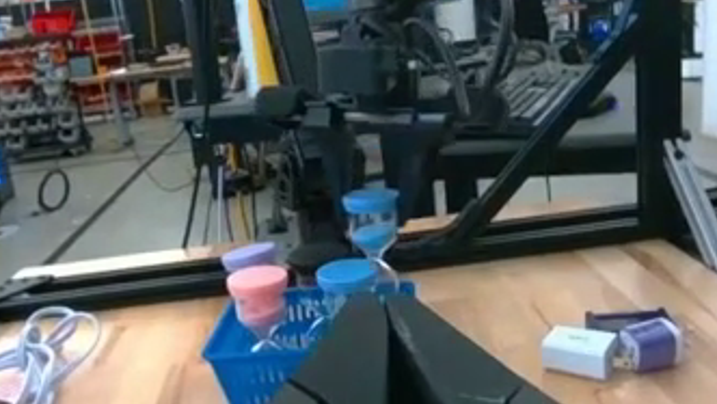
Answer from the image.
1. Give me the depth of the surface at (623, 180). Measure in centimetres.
Approximately 94.4 cm.
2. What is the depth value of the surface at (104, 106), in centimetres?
Approximately 515.3 cm.
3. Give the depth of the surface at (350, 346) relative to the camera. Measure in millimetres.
Approximately 85 mm.
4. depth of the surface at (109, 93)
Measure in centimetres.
Approximately 509.6 cm.
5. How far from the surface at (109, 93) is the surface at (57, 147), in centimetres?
Approximately 54.7 cm.
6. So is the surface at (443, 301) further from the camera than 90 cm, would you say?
No.
